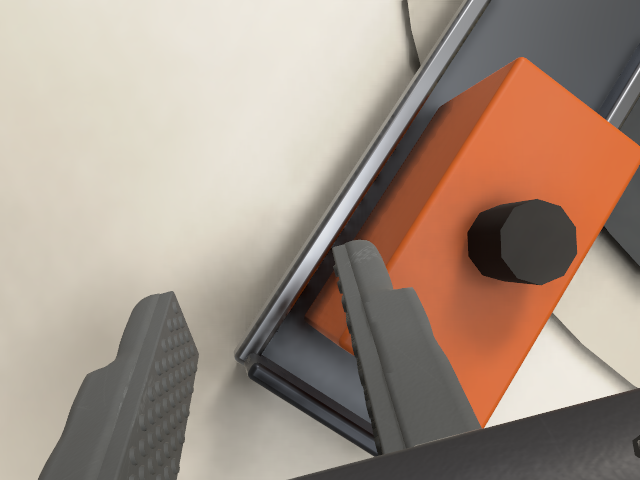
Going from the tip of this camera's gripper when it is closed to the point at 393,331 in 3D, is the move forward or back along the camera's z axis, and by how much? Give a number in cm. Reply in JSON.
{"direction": "back", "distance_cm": 4.6}

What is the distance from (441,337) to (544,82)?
0.080 metres

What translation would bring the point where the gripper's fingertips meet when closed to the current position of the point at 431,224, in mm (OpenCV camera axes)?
(46, -20, 18)

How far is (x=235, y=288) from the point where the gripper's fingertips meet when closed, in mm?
94

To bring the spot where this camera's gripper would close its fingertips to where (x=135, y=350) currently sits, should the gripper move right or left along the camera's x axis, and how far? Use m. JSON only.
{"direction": "left", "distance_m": 0.024}

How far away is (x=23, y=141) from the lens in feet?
0.764

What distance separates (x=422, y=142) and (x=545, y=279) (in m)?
0.087

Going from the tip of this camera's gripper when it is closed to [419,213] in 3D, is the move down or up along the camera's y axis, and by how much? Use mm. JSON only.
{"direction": "up", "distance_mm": 23}

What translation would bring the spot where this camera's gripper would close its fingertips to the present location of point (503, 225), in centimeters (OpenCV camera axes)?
(6.0, -1.9, 0.0)

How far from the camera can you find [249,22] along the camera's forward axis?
0.818 ft

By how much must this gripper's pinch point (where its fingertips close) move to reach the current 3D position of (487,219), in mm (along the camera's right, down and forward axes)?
(60, -21, 12)

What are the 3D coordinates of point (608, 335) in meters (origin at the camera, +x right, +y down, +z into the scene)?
(0.127, 0.042, 0.270)

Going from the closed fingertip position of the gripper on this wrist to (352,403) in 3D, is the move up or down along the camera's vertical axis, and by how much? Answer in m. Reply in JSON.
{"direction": "down", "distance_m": 0.047}

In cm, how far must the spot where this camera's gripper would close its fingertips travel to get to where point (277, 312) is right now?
6.3

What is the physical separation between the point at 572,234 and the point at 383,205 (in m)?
0.077

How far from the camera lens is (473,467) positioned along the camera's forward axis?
6.1 centimetres

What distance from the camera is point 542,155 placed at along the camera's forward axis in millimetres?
179

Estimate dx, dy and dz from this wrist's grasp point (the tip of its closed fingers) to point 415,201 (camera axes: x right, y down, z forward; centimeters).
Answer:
(4.3, -2.7, 3.0)

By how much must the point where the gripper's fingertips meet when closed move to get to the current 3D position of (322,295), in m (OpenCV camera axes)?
(0.015, 0.004, 0.068)

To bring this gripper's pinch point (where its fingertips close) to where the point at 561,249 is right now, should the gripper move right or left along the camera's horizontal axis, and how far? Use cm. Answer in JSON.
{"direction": "right", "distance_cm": 7.6}
